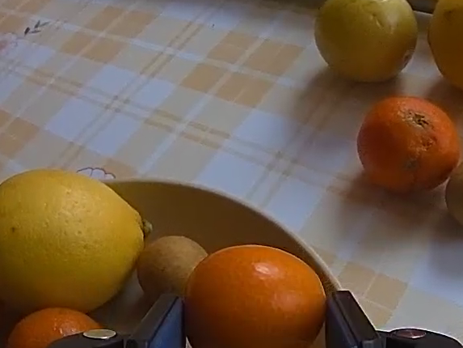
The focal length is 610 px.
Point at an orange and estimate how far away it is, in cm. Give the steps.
Position in the image: (255, 303)
Edges: (184, 309), (326, 309)
Apparent size = 326 - 184 = 142 px
Actual size ≈ 3.2 cm
Distance = focal length × actual size / apparent size = 610 × 3.2 / 142 = 13.7 cm
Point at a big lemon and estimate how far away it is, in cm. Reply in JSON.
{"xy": [57, 238], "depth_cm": 19.3}
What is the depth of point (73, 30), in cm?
37.2
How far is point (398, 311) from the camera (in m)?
0.202
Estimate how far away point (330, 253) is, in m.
0.224
